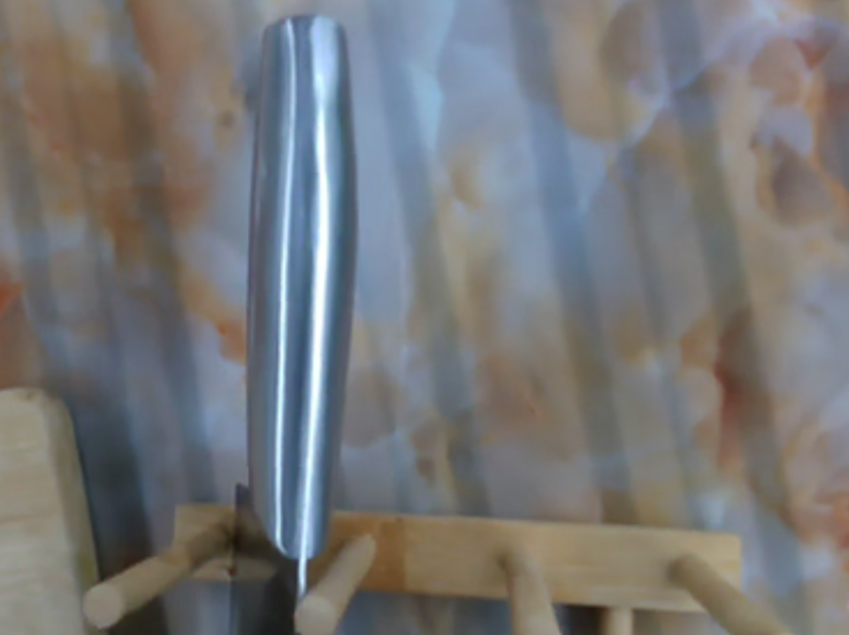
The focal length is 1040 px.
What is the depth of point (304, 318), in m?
0.221
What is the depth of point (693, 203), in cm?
29.3
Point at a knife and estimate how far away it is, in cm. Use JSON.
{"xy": [302, 196], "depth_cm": 22.0}
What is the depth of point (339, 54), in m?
0.226
